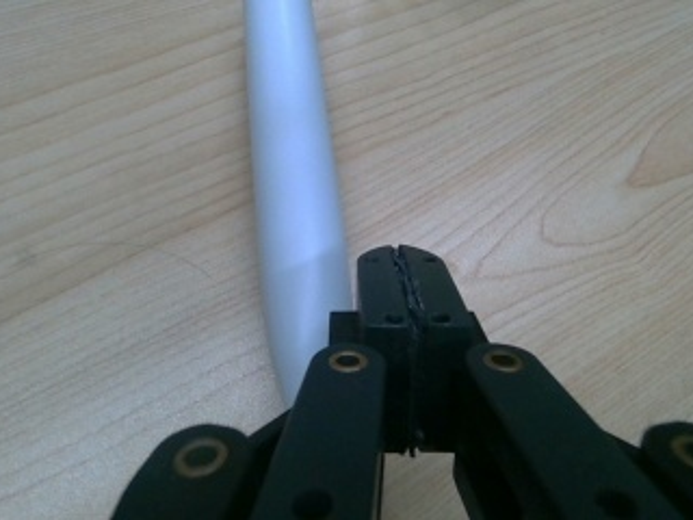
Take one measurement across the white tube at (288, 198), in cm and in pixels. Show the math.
Actual size ≈ 2.4 cm
Endpoints: (256, 202), (338, 194)
Apparent size = √((338 − 256)² + (202 − 194)²) = 82 px
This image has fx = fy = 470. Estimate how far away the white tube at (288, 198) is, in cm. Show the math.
Depth = focal length × actual size ÷ apparent size = 470 × 2.4 ÷ 82 = 13.8 cm
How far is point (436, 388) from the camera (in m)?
0.08
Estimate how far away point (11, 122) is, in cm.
15.7
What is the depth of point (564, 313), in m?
0.14
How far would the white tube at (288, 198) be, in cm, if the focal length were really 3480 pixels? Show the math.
Depth = focal length × actual size ÷ apparent size = 3480 × 2.4 ÷ 82 = 101.9 cm
